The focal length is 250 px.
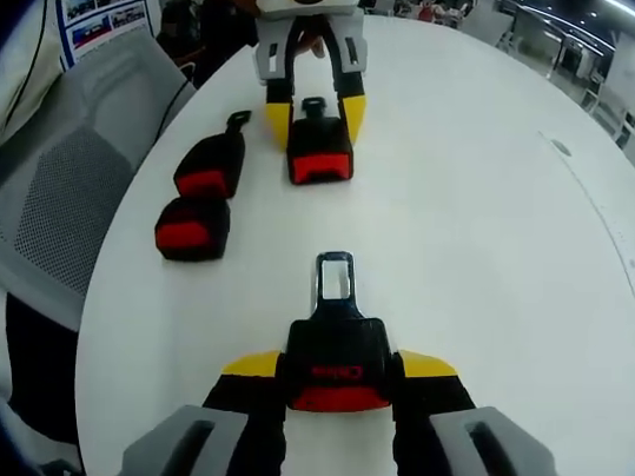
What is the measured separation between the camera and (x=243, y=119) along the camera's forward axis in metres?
0.279

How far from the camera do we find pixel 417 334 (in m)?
0.136

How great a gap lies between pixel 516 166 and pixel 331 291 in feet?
0.951

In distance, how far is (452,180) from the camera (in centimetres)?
21.5

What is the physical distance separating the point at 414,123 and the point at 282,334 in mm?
285

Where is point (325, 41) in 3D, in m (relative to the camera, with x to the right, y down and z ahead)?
(0.005, -0.177, 0.173)

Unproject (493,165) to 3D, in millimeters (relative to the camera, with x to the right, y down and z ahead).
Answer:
(206, -89, 234)

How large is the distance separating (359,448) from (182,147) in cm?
34.9

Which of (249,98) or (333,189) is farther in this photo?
(249,98)

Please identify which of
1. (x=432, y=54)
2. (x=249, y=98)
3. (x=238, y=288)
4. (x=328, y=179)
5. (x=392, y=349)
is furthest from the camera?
(x=432, y=54)

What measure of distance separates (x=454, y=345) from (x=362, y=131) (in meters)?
0.236

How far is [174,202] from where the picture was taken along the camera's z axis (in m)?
0.168

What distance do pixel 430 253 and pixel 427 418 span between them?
5.21 inches

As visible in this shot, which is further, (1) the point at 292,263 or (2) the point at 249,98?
(2) the point at 249,98

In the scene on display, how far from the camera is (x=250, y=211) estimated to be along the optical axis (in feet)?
0.654

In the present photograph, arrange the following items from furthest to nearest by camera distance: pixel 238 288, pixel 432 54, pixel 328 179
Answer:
pixel 432 54, pixel 328 179, pixel 238 288

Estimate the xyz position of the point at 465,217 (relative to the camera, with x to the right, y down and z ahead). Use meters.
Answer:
(0.127, -0.019, 0.188)

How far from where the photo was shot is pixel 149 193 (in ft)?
0.743

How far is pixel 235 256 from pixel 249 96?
0.299 meters

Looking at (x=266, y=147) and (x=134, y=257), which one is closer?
(x=134, y=257)

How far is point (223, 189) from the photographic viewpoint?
0.602 feet

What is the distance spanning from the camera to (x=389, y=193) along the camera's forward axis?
0.673 ft

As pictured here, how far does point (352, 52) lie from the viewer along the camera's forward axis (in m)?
0.171
